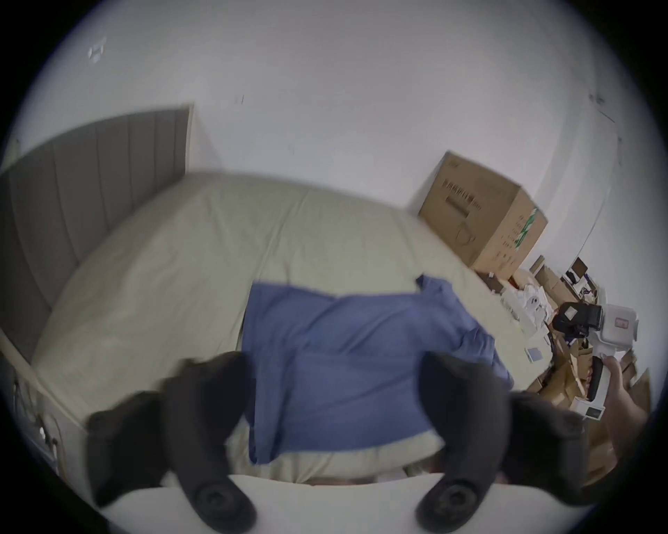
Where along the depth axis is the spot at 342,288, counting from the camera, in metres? Approximately 0.481 metres.
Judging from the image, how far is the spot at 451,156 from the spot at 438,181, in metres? Approximately 0.197 metres.
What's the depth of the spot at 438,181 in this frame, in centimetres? Approximately 111.6 centimetres.
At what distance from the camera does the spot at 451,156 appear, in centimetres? Approximately 99.4 centimetres.
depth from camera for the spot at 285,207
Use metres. Approximately 0.739 metres.
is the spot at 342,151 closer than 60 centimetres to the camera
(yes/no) No.
